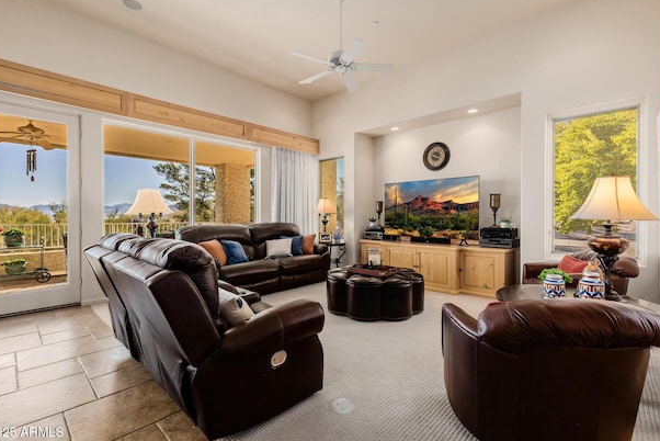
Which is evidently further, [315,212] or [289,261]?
[315,212]

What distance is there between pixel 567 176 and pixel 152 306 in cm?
464

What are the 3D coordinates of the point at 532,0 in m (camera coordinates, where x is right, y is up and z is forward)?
(2.40, 2.60, 3.74)

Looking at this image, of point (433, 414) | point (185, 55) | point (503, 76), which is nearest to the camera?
point (433, 414)

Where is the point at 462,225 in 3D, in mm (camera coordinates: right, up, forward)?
(2119, -79, 5105)

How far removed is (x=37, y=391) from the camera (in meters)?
2.21

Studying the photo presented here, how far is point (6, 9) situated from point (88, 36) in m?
0.74

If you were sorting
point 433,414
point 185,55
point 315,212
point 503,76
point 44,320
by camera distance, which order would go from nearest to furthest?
point 433,414 < point 44,320 < point 503,76 < point 185,55 < point 315,212

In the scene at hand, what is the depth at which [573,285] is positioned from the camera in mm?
2722

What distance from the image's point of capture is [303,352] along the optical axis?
1971 mm

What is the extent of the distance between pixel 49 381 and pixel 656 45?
6.20m

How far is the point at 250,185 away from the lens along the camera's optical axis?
20.7ft

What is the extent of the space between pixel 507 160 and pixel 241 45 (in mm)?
4392

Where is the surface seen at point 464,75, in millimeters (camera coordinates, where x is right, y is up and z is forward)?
(2005, 2164, 4740)

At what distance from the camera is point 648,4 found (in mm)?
3290

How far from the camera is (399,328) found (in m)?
3.27

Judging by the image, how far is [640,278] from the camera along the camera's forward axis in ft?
10.8

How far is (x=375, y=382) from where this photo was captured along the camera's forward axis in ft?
7.35

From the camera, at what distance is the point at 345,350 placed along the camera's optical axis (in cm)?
277

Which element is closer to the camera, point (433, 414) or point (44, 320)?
point (433, 414)

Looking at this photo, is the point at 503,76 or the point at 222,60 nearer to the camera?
the point at 503,76

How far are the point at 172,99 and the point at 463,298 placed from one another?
5.24 m

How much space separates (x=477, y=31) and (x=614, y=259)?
3.59 metres
